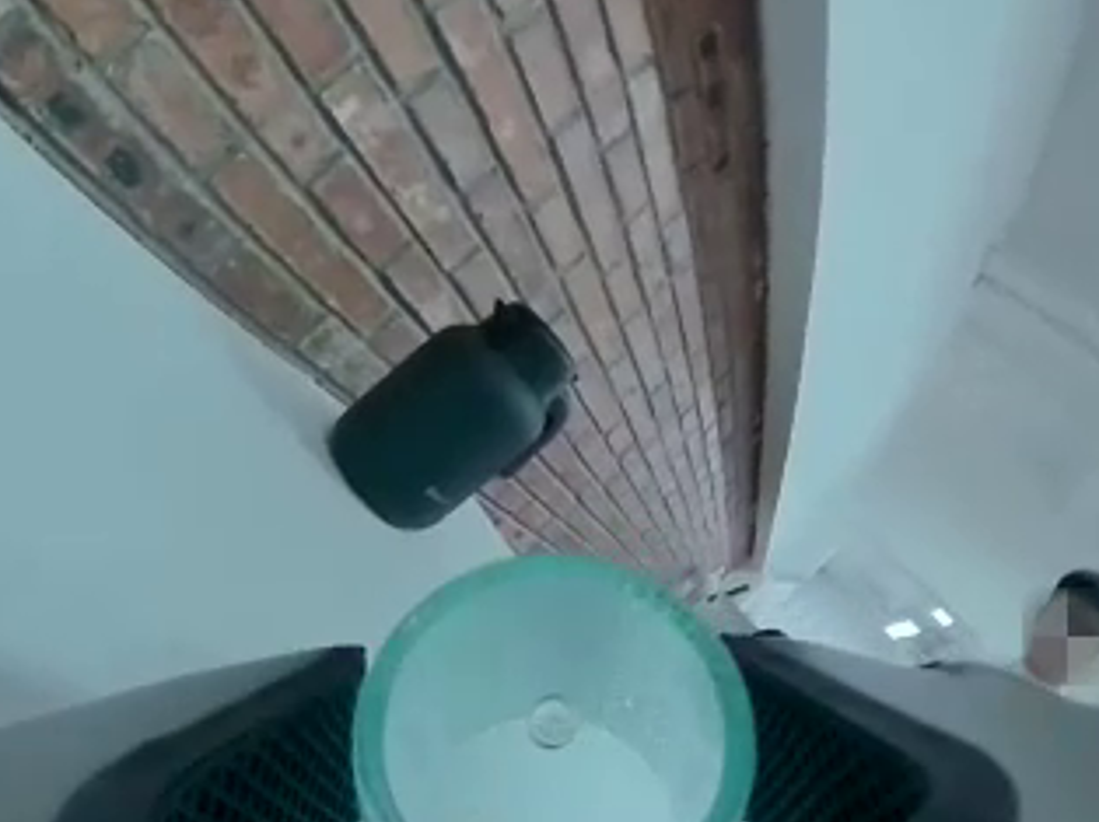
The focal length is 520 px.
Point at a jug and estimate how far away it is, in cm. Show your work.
Position in the image: (442, 411)
Opposite edges: (408, 359), (506, 474)
Apparent span = sqrt((506 - 408)^2 + (474 - 359)^2) = 151 px
True span: about 13.1 cm
Depth = focal length * true span / apparent span = 520 * 13.1 / 151 = 45.1 cm
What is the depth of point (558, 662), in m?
0.08
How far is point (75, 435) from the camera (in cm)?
18.2
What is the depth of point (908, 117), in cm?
69.9
